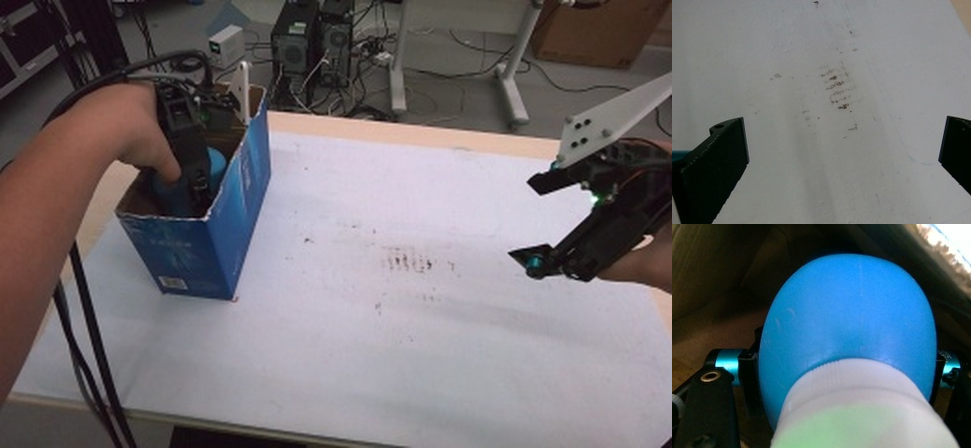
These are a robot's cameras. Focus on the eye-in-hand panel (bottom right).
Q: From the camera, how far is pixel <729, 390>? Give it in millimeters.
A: 65
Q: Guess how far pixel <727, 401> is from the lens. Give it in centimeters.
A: 6
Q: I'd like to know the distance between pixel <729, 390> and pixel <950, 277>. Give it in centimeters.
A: 7
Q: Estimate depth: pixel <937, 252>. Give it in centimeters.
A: 5
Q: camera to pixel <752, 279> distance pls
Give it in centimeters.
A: 19
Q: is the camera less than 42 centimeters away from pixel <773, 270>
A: Yep.
